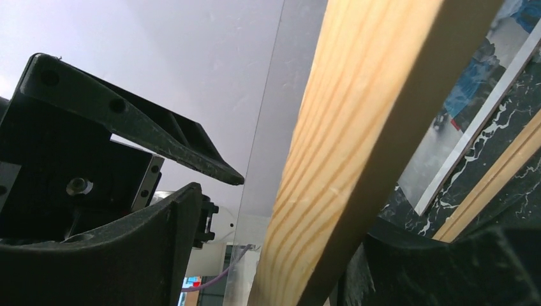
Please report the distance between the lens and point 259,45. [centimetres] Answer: approximately 68.6 centimetres
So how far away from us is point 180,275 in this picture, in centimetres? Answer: approximately 11.6 centimetres
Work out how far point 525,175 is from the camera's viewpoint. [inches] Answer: approximately 11.3 inches
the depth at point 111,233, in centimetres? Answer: approximately 7.8 centimetres
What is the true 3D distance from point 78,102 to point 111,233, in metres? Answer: approximately 0.099 metres
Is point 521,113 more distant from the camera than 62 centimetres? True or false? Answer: false
